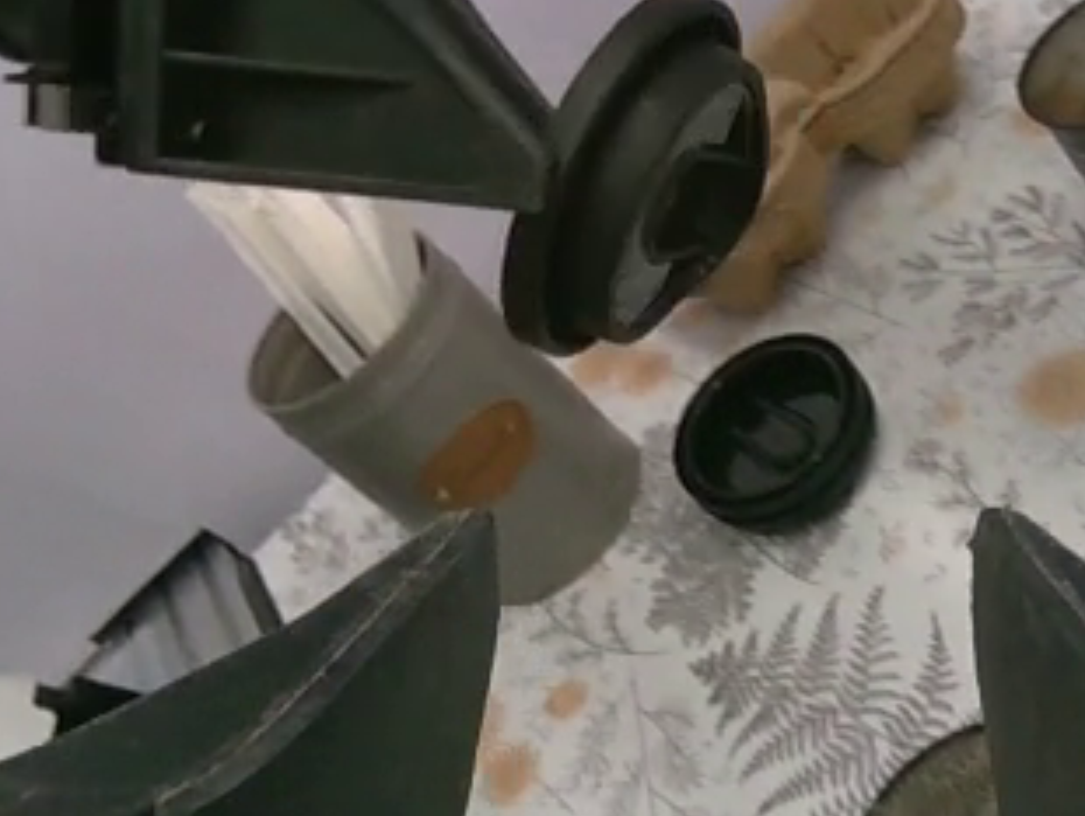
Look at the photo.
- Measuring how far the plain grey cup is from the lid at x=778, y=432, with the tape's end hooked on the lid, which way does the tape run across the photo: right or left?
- left
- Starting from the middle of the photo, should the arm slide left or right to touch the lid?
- right
